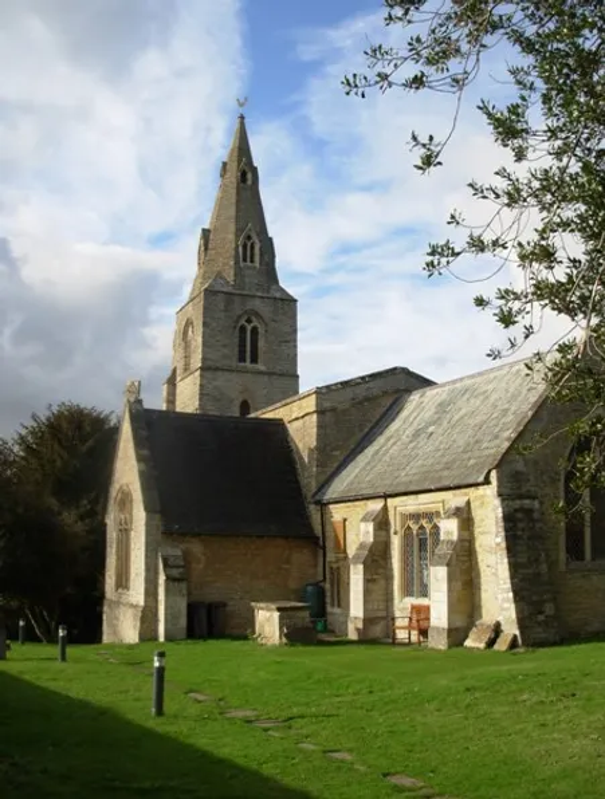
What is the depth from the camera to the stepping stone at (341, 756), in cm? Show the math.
Edge pixels: (326, 753), (352, 759)
Physical size parallel to the image plane ≈ 31.1 cm
Size in the image = √((352 − 326)² + (759 − 753)²) = 27 px
Focal length ≈ 920 px
Depth = focal length × physical size ÷ size in the image = 920 × 31.1 ÷ 27 = 1059.7 cm
